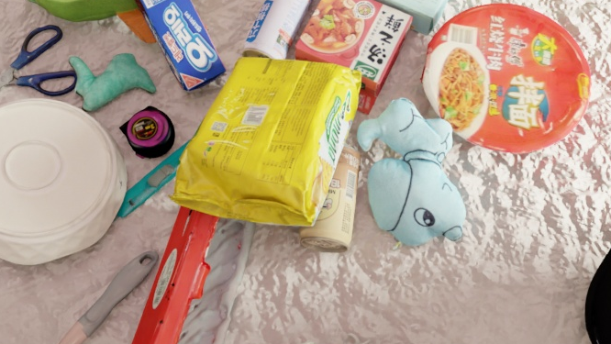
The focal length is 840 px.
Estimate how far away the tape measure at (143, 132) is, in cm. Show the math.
Edge pixels: (137, 111), (164, 155)
Actual size ≈ 6.0 cm
Apparent size = √((164 − 137)² + (155 − 111)²) = 52 px
Depth = focal length × actual size / apparent size = 840 × 6.0 / 52 = 96.9 cm
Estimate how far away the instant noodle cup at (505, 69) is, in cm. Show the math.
Edge pixels: (422, 78), (590, 78)
Actual size ≈ 19.9 cm
Apparent size = 590 − 422 = 168 px
Depth = focal length × actual size / apparent size = 840 × 19.9 / 168 = 99.5 cm
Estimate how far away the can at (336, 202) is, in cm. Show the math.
Edge pixels: (358, 151), (308, 247)
Actual size ≈ 12.2 cm
Apparent size = √((358 − 308)² + (247 − 151)²) = 108 px
Depth = focal length × actual size / apparent size = 840 × 12.2 / 108 = 94.9 cm
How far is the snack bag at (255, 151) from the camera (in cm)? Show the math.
Edge pixels: (296, 60), (243, 221)
Actual size ≈ 18.5 cm
Apparent size = √((296 − 243)² + (221 − 60)²) = 169 px
Depth = focal length × actual size / apparent size = 840 × 18.5 / 169 = 92.0 cm
